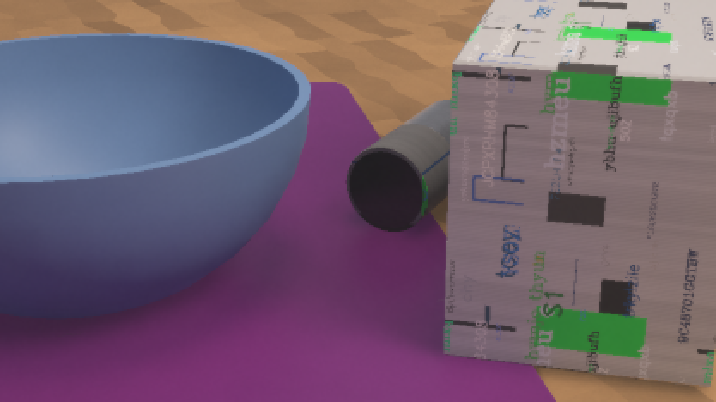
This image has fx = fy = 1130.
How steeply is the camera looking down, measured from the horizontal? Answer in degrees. 23 deg
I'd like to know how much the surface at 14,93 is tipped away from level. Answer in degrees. 73 deg
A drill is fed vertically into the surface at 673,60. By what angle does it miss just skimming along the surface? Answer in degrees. 90 deg
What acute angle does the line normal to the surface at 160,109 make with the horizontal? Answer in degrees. 25 deg
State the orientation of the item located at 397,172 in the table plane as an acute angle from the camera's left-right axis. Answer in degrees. 63 deg
